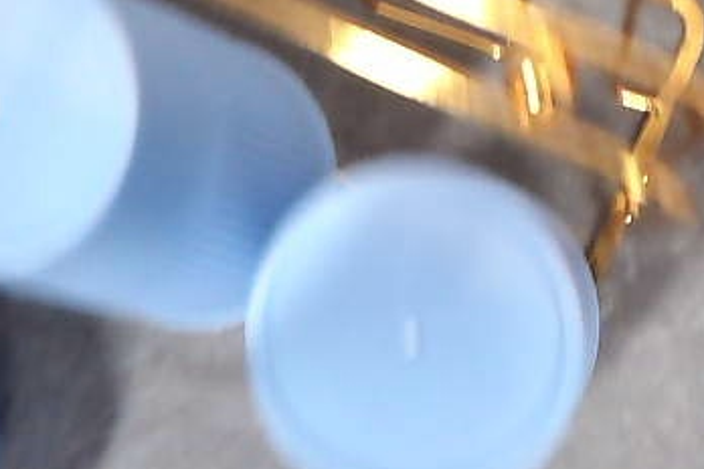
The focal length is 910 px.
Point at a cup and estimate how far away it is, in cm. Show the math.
Pixel: (423, 310)
Endpoints: (262, 268), (571, 414)
Size in the image = √((571 − 262)² + (414 − 268)²) = 342 px
Physical size ≈ 5.6 cm
Depth = focal length × physical size ÷ size in the image = 910 × 5.6 ÷ 342 = 14.9 cm
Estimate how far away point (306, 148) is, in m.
0.23
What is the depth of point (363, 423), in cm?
15.2
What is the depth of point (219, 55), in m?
0.19
